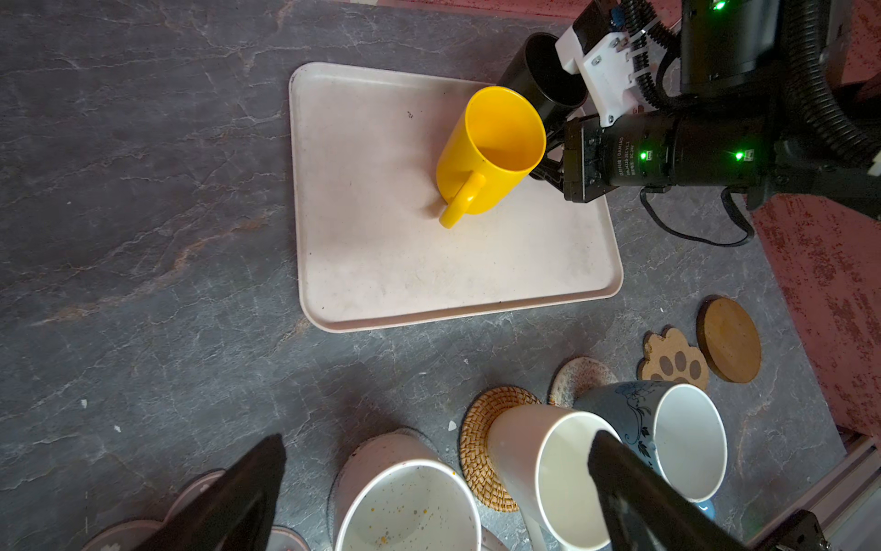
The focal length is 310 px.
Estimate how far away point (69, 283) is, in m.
0.24
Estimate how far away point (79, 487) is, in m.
0.22
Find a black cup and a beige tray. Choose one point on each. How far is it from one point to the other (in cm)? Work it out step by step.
Black cup: at (555, 96), depth ≈ 34.0 cm
Beige tray: at (387, 270), depth ≈ 31.6 cm
Difference in the image plane ≈ 25.4 cm
Depth difference = 34.0 − 31.6 = 2.4 cm
Total distance = √(difference in the image plane² + depth difference²) = √(25.4² + 2.4²) = 25.5 cm
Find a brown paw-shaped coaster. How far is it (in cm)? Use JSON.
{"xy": [674, 362], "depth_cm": 39.8}
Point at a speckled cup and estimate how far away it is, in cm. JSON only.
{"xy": [402, 500], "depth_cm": 26.5}
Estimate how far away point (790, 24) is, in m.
0.17
